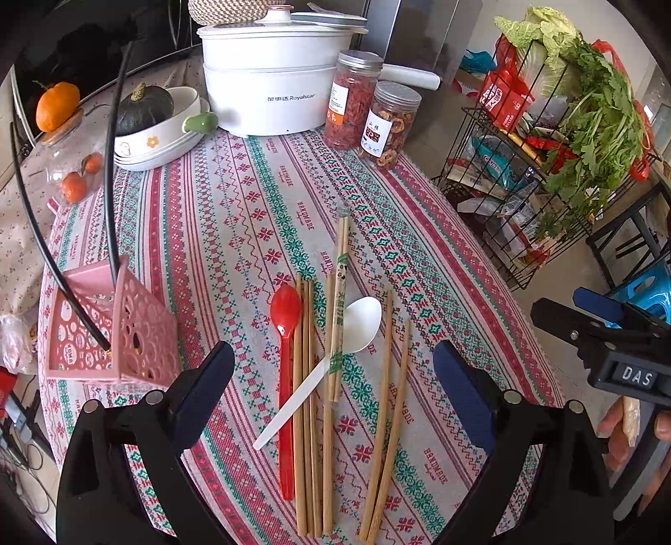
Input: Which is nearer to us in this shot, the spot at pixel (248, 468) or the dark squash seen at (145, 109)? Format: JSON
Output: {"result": "spot at pixel (248, 468)"}
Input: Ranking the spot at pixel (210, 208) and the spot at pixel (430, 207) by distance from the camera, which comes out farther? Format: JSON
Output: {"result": "spot at pixel (430, 207)"}
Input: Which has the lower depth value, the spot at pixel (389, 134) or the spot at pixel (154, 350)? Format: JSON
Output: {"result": "spot at pixel (154, 350)"}
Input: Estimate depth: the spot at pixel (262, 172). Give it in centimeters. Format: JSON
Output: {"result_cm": 30.4}
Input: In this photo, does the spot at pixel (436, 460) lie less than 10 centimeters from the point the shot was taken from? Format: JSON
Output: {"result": false}
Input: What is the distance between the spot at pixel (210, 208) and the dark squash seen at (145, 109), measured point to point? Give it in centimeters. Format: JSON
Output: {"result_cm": 18.4}
